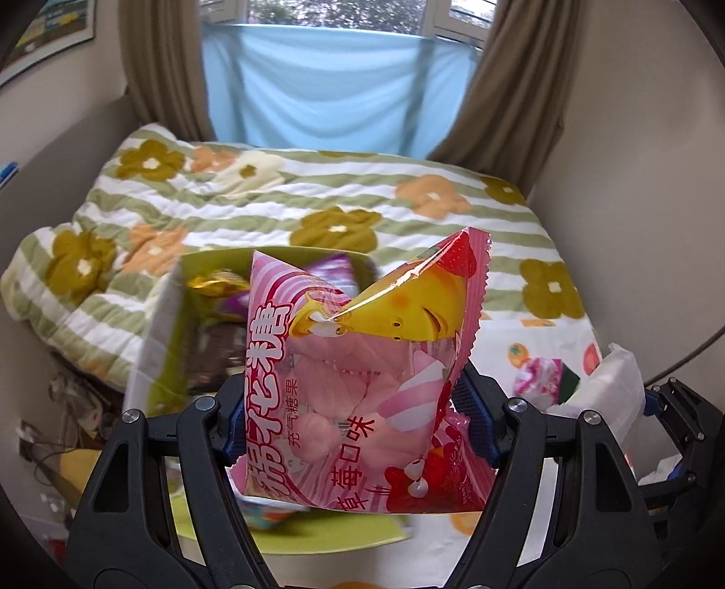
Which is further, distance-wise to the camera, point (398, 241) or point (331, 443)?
point (398, 241)

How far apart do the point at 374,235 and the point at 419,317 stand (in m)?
0.750

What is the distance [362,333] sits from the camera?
74 mm

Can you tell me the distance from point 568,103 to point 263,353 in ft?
4.970

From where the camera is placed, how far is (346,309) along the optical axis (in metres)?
0.077

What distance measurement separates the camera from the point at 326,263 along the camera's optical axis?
0.311 meters

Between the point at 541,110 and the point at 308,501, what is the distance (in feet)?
4.952

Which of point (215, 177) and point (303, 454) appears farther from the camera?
point (215, 177)

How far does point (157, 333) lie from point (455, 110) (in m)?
1.528

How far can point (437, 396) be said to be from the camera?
7.0 cm

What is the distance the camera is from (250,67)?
100.8 centimetres

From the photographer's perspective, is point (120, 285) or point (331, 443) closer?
point (331, 443)

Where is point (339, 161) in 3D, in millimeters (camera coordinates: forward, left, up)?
(1054, 90, 461)

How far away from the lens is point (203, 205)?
0.841 metres

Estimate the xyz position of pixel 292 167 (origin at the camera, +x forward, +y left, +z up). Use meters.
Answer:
(0.998, 0.267, 0.422)

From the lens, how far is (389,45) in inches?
38.12

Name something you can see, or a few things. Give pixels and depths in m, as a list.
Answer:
- yellow-green snack box (172,326): 0.272 m
- pink marshmallow bag (363,390): 0.072 m

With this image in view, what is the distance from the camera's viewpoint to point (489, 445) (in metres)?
0.066
